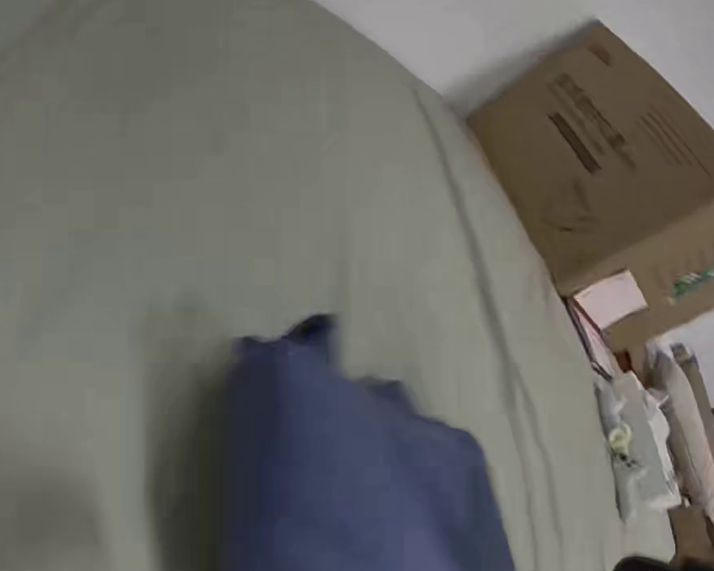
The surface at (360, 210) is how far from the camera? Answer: approximately 0.413 m
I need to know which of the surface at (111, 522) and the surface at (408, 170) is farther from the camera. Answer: the surface at (408, 170)
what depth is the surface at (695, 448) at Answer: approximately 1.094 m
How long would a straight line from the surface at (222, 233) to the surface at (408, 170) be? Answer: approximately 0.360 m
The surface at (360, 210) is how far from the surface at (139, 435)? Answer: approximately 0.295 m
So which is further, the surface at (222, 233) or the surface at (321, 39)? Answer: the surface at (321, 39)
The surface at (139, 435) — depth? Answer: approximately 0.162 m
